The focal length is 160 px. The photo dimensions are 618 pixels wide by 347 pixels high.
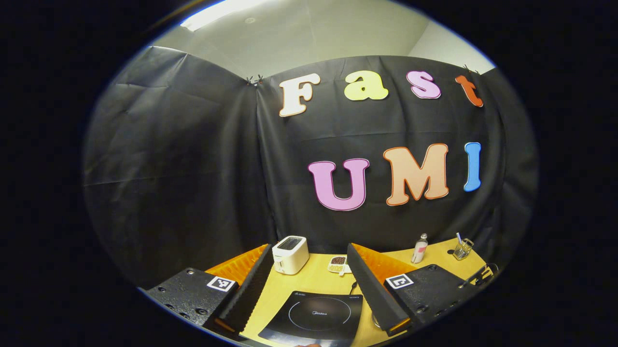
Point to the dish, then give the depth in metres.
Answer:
[338,263], 0.655 metres

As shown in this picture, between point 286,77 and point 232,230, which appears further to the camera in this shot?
point 286,77

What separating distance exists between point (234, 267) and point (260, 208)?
82.3cm

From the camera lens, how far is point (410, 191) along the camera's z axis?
601 millimetres

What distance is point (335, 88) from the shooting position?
0.74 m

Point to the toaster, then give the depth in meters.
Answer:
(290, 254), 0.582 meters

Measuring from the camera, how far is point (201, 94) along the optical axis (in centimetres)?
55.4

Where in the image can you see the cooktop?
(314,315)

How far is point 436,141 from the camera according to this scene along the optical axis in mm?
530

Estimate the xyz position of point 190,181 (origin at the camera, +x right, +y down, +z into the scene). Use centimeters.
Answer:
(-49.1, 2.8, 50.7)

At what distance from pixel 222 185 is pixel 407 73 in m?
1.19

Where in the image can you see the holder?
(462, 248)

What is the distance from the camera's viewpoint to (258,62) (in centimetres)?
97.6

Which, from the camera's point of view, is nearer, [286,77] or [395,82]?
[395,82]

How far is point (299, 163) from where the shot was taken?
2.743 ft

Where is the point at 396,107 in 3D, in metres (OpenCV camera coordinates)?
(0.433, -0.384, 0.606)

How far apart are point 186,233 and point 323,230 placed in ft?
2.26

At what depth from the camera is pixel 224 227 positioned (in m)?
0.61

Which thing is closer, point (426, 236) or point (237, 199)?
point (426, 236)

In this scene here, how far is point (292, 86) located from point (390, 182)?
87.8cm

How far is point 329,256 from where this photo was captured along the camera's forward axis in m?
0.75

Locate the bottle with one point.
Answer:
(420, 248)
